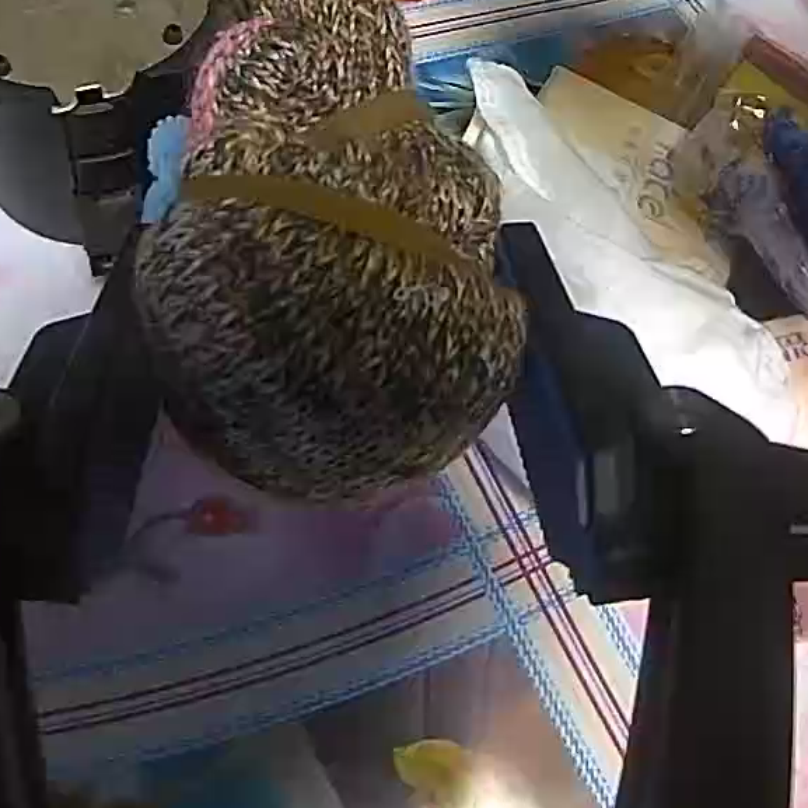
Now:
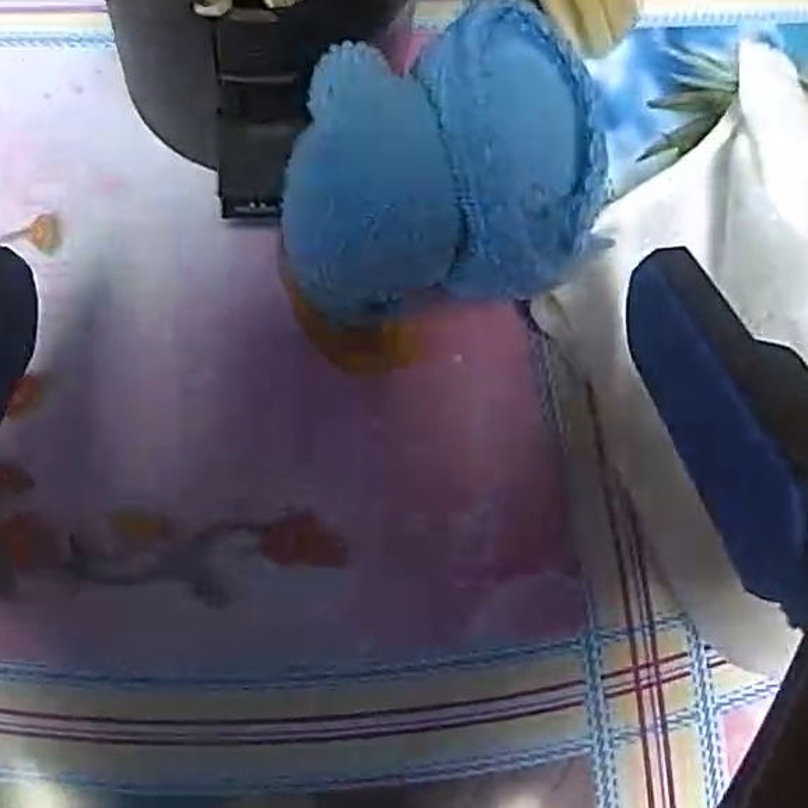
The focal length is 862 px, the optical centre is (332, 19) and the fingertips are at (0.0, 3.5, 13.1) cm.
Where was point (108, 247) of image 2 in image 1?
[3, 320]
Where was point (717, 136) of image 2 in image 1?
[469, 140]
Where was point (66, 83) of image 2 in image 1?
out of view
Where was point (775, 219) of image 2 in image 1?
[528, 193]
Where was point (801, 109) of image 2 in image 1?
[533, 106]
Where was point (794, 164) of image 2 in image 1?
[535, 148]
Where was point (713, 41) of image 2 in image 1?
[455, 69]
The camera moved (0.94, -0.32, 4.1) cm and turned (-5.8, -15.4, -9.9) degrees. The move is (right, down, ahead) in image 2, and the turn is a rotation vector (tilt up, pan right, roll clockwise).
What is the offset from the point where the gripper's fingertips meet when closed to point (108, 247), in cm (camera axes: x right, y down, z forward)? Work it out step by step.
Same point in image 1: (3, 320)
Lens distortion: too large to triangulate
Depth ≈ 15.2 cm
Right of the camera ≈ -4.2 cm
Down from the camera ≈ 4.2 cm
Offset = (right, down, depth) - fingertips = (-4.2, 4.2, 15.2) - (0.0, 3.5, 13.1) = (-4.2, 0.7, 2.1) cm
If I closed now, would that point be between the fingertips? no
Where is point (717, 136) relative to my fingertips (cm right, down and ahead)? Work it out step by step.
Same point in image 1: (469, 140)
Lens distortion: too large to triangulate
Depth ≈ 15.4 cm
Right of the camera ≈ 7.5 cm
Down from the camera ≈ 2.3 cm
Offset = (right, down, depth) - fingertips = (7.5, 2.3, 15.4) - (0.0, 3.5, 13.1) = (7.5, -1.2, 2.3) cm
If I closed now, would that point be between the fingertips? no
